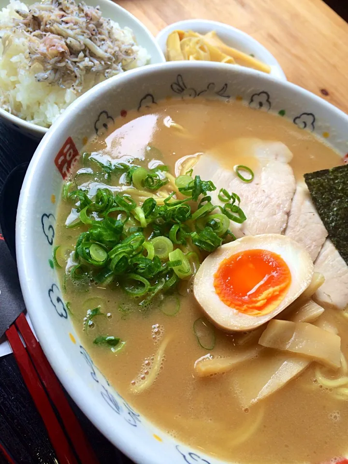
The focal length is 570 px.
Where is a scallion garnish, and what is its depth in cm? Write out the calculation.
Position in the image: (146, 229)
Endpoints: (53, 251), (239, 207)
Apparent size = sqrt((239 - 53)^2 + (251 - 207)^2) = 191 px
Actual size: about 8.9 cm
Depth = focal length * actual size / apparent size = 570 * 8.9 / 191 = 26.6 cm
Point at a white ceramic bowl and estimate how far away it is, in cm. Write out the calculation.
Position in the image: (226, 37)
Endpoints: (166, 26), (280, 65)
Apparent size = sqrt((280 - 166)^2 + (65 - 26)^2) = 120 px
Actual size: about 8.6 cm
Depth = focal length * actual size / apparent size = 570 * 8.6 / 120 = 40.9 cm
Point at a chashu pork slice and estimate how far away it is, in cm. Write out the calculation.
Position in the image: (257, 191)
Endpoints: (224, 146), (285, 227)
Apparent size = sqrt((285 - 224)^2 + (227 - 146)^2) = 101 px
Actual size: about 5.3 cm
Depth = focal length * actual size / apparent size = 570 * 5.3 / 101 = 29.9 cm
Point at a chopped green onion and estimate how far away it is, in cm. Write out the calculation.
Position in the image: (204, 333)
Endpoints: (199, 317), (210, 349)
Apparent size = sqrt((210 - 199)^2 + (349 - 317)^2) = 34 px
Actual size: about 1.5 cm
Depth = focal length * actual size / apparent size = 570 * 1.5 / 34 = 25.1 cm
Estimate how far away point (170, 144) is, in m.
0.30
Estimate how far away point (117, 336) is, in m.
0.25
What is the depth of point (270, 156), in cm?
31.0
